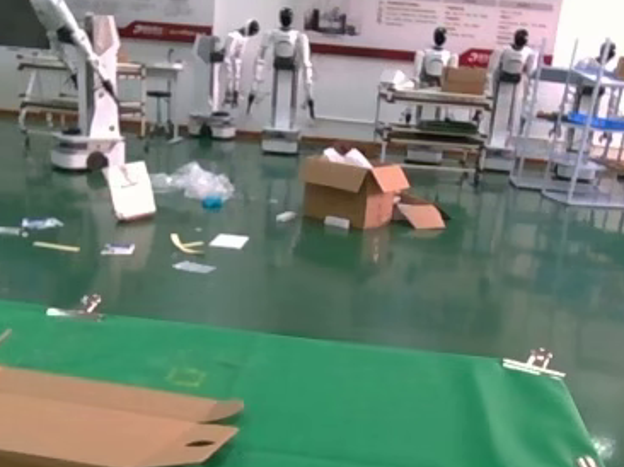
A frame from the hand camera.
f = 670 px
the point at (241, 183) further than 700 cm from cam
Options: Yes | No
No
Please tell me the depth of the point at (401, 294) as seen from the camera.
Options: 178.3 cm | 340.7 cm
340.7 cm
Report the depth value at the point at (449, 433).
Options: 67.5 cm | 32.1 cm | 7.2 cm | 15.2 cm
67.5 cm
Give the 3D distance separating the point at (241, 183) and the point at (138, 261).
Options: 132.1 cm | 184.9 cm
184.9 cm
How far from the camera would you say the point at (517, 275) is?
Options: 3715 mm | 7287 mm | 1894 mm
3715 mm
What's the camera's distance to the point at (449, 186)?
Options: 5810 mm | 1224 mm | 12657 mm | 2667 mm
5810 mm
